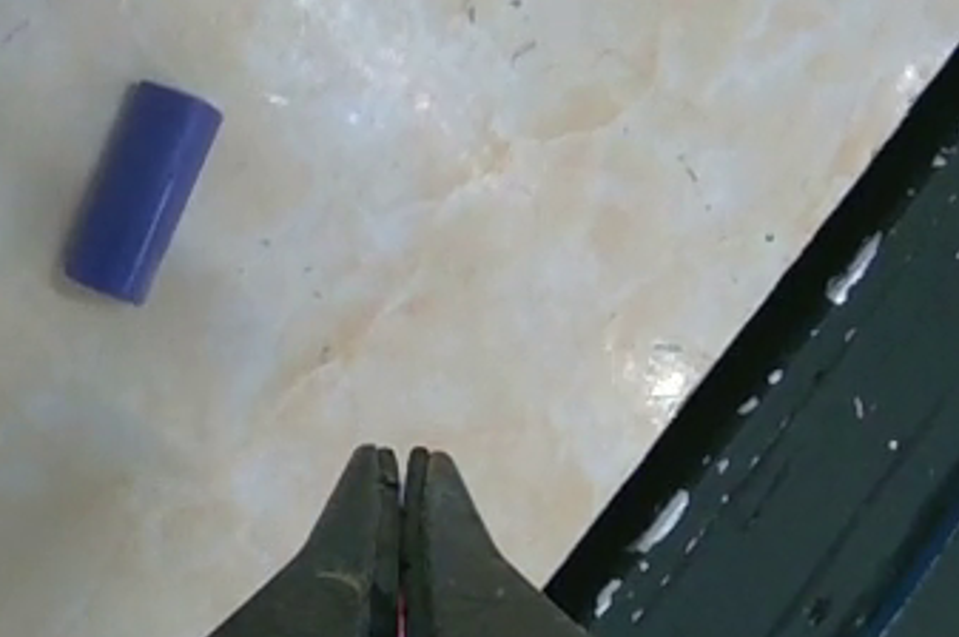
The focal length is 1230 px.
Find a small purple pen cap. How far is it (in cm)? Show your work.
Location: (160, 137)
Edge pixels: (96, 291), (181, 93)
Apparent size = sqrt((181 - 96)**2 + (291 - 93)**2) = 215 px
Real size ~ 3.1 cm
Depth = focal length * real size / apparent size = 1230 * 3.1 / 215 = 17.7 cm
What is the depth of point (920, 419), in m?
0.259
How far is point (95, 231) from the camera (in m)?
0.173
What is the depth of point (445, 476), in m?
0.134
